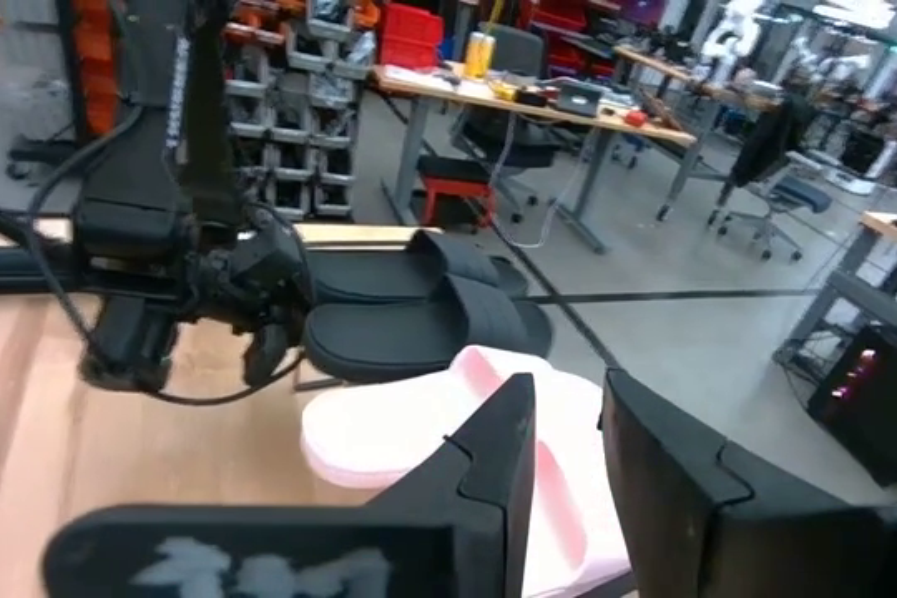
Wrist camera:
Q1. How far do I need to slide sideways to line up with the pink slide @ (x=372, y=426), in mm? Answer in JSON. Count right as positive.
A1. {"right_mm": -113}

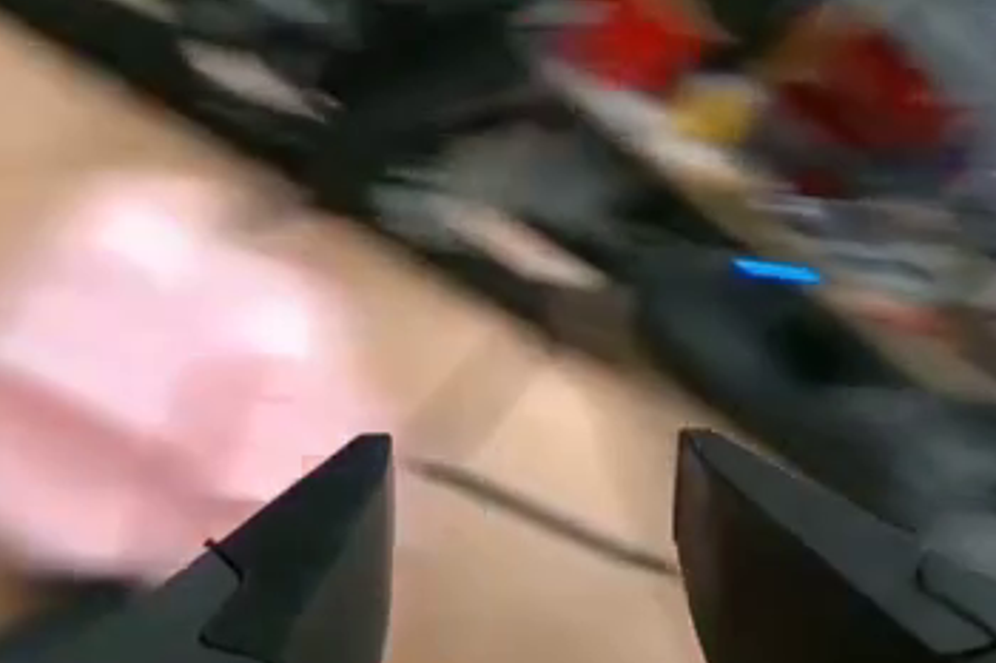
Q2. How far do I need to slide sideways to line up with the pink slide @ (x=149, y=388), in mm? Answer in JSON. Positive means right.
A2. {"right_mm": -133}

